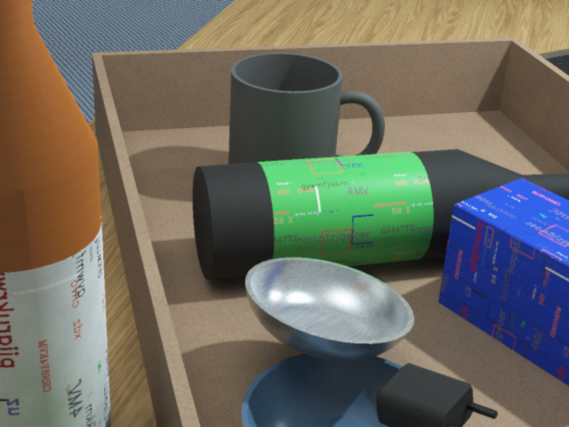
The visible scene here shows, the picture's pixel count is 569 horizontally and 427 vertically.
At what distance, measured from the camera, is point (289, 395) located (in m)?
0.514

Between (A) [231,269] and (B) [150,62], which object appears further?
(B) [150,62]

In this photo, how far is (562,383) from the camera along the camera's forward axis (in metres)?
0.561

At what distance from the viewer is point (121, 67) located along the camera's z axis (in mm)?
810

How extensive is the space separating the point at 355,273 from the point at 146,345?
130 mm

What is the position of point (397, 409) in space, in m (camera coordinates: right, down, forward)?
(0.056, 0.097, 0.467)

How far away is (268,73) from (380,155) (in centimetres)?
15.6

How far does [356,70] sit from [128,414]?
451 mm

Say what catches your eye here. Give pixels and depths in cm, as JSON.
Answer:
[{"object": "bowl", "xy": [327, 309], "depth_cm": 55.7}]

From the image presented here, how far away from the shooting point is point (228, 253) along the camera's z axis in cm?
60.0

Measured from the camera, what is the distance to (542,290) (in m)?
0.554

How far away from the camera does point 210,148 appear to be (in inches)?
32.26

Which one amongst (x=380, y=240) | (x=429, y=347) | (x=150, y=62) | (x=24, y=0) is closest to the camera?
(x=24, y=0)

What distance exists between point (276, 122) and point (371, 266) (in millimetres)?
129

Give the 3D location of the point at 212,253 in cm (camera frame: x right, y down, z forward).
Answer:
(-4.6, 2.5, 60.1)

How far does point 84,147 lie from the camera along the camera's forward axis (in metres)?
0.376

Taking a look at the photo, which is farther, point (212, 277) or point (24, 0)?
point (212, 277)

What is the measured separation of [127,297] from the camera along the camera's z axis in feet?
2.036
